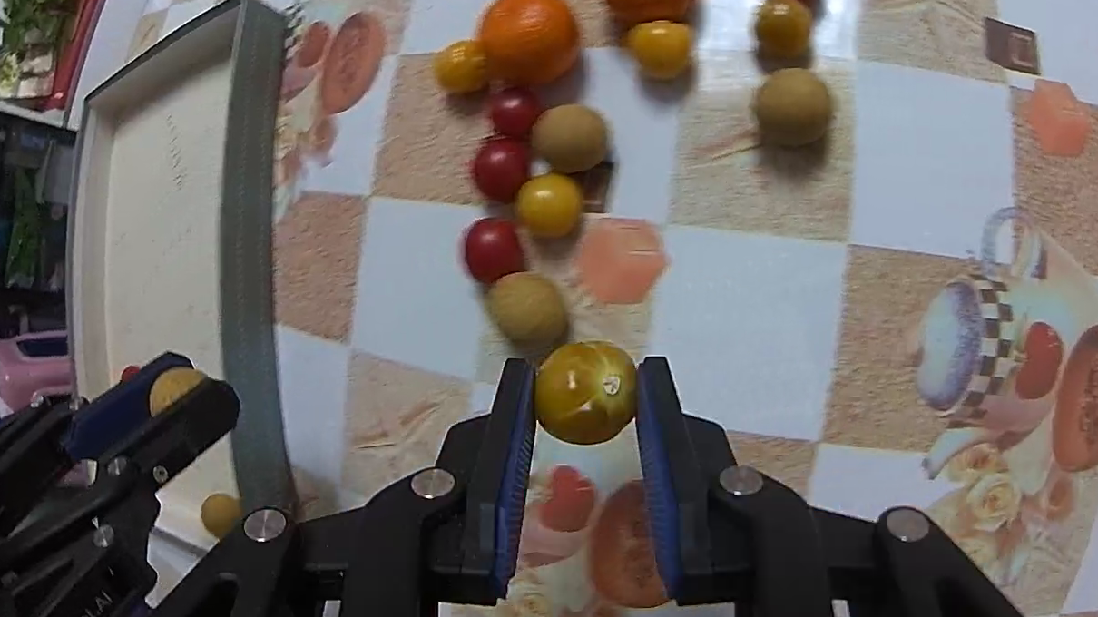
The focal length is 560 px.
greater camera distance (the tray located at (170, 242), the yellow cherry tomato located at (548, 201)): tray
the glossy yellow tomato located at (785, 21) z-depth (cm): 16.7
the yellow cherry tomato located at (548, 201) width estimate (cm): 2.2
